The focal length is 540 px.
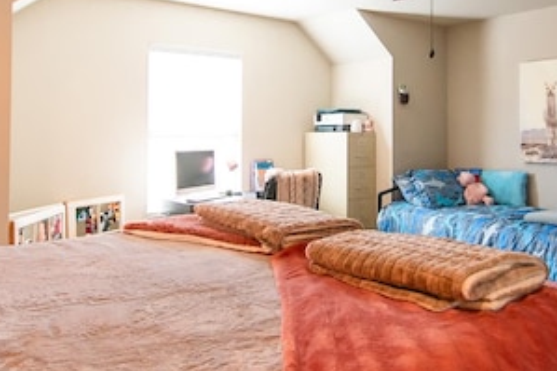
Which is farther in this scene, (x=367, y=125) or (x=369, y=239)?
(x=367, y=125)

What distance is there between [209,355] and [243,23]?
14.1 feet

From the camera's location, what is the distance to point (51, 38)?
13.6 ft

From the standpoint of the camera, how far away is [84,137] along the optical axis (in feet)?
14.3

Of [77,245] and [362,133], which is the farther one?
[362,133]

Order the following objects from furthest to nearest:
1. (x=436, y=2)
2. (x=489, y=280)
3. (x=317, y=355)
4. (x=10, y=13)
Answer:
(x=436, y=2) > (x=10, y=13) > (x=489, y=280) > (x=317, y=355)

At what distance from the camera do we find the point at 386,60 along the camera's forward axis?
16.6 ft

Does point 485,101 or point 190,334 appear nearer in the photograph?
point 190,334

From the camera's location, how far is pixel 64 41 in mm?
4216

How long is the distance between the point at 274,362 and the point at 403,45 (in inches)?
176

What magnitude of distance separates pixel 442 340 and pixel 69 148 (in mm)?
3749

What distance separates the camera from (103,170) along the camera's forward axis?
4.48m

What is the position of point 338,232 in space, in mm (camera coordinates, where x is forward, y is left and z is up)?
(2186, -251, -179)

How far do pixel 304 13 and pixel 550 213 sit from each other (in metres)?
2.82

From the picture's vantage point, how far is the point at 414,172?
198 inches

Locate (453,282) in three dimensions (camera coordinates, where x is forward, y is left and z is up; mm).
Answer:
(1322, -439, -236)

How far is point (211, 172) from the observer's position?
4.89 meters

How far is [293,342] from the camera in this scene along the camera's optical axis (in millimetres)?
1207

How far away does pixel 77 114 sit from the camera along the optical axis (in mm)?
4328

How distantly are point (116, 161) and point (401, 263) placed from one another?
11.4 feet

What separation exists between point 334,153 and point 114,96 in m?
2.02

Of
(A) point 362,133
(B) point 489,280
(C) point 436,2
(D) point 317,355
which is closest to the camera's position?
(D) point 317,355

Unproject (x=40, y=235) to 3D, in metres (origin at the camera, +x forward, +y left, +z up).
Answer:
(3.88, 1.55, -0.31)
